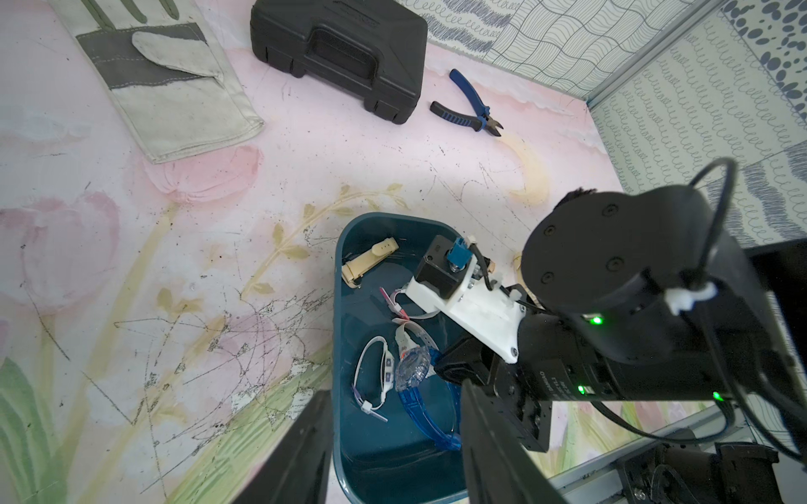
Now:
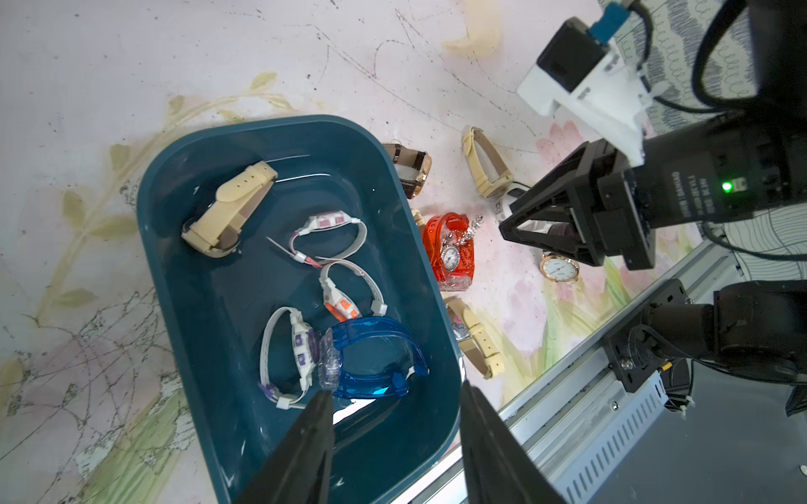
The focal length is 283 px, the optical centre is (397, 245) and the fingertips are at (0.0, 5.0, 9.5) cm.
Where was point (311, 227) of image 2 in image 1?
[410, 289]
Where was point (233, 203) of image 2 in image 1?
[375, 257]
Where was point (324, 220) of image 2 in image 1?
[419, 287]
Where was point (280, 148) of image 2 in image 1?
[401, 232]
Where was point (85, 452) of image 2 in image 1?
[238, 394]
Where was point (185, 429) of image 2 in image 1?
[298, 404]
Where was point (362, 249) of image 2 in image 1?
[431, 317]
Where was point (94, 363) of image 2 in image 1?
[260, 334]
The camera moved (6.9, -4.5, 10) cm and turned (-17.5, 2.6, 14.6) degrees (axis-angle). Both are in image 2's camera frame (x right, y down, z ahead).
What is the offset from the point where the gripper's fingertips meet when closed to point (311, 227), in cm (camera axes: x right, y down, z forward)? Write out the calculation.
Match in image 1: (410, 289)
Lens distortion: small
Without the rotation = (410, 289) rotated by (17.5, -2.6, -14.6) degrees = (397, 200)
Disparity in x = 397 - 311 = 86 px
Pixels from centre = 397 - 397 = 0 px
Depth = (focal length × move right - pixels from centre × move ahead) / disparity = (283 × 6.9 - 0 × 10) / 86 = (1952.7 - 0) / 86 = 1952.7 / 86 = 22.7 cm
Right of the camera = (x - centre x) × depth / focal length = (311 - 397) × 22.7 / 283 = -6.9 cm
Down from the camera = (y - centre y) × depth / focal length = (227 - 245) × 22.7 / 283 = -1.4 cm
Offset = (right, down, depth) - fingertips = (-6.9, -1.4, 22.7) - (0.0, 5.0, 9.5) = (-6.9, -6.4, 13.2) cm
Would closing now pinch that exact spot? no
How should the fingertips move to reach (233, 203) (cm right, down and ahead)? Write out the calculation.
Match in image 1: (375, 257)
Lens distortion: small
Without the rotation = (375, 257) rotated by (17.5, -2.6, -14.6) degrees = (354, 177)
Disparity in x = 354 - 233 = 121 px
Pixels from centre = 354 - 397 = -43 px
Depth = (focal length × move right - pixels from centre × move ahead) / disparity = (283 × 6.9 - (-43) × 10) / 121 = (1952.7 - (-430)) / 121 = 2382.7 / 121 = 19.7 cm
Right of the camera ≈ -11.5 cm
Down from the camera ≈ -2.7 cm
Offset = (right, down, depth) - fingertips = (-11.5, -2.7, 19.7) - (0.0, 5.0, 9.5) = (-11.5, -7.7, 10.2) cm
Would closing now pinch that exact spot? no
